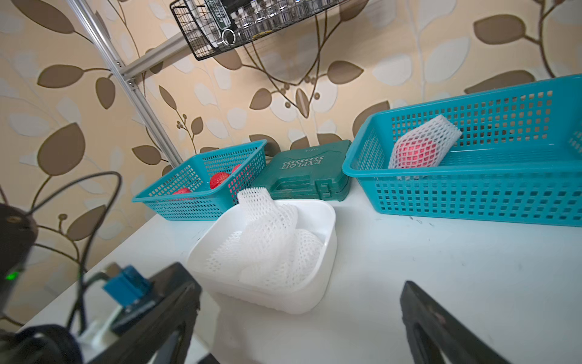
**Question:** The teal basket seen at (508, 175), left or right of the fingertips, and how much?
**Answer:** Should be 24.0cm right.

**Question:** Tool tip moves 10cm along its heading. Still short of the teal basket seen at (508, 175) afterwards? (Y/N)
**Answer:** Y

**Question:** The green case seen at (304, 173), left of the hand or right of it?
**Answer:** Right, as far as I can tell.

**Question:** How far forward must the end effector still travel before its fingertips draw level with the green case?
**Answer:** About 37.0cm.

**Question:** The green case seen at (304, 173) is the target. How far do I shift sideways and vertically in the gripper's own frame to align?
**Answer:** The gripper should go 1.7cm right and 11.6cm down.

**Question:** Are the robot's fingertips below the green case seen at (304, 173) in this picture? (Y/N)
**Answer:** Y.

